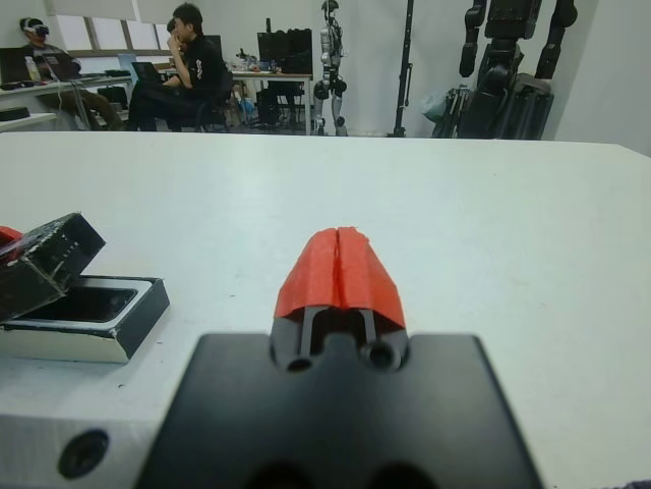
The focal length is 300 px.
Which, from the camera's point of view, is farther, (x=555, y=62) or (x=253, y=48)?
(x=253, y=48)

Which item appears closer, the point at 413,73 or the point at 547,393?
the point at 547,393

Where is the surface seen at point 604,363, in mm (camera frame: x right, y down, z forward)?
(145, 53, 161)

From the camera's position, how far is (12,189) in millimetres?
363

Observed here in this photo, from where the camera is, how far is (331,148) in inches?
22.61

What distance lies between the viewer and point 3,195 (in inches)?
13.74

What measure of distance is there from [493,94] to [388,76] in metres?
1.084

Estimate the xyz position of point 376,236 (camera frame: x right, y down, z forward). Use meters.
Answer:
(0.038, -0.025, 0.277)

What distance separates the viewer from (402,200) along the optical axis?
355 millimetres

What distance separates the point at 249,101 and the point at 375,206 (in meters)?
3.024

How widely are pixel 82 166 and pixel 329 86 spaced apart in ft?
6.527

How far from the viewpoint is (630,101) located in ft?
4.232

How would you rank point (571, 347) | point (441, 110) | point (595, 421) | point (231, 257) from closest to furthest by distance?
point (595, 421)
point (571, 347)
point (231, 257)
point (441, 110)

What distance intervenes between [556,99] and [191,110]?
2.326 m

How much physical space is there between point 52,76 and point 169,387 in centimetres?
269.7

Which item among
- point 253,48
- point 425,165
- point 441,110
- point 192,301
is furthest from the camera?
point 253,48

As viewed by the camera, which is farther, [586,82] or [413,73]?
[413,73]

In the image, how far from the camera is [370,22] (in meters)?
2.137

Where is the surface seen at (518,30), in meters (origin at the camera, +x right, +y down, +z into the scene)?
(0.754, -0.964, 1.228)

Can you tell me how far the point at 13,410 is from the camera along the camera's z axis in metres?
0.132

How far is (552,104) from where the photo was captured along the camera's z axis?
1.743 meters

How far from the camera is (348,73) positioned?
91.34 inches

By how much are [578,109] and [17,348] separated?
2.194 metres
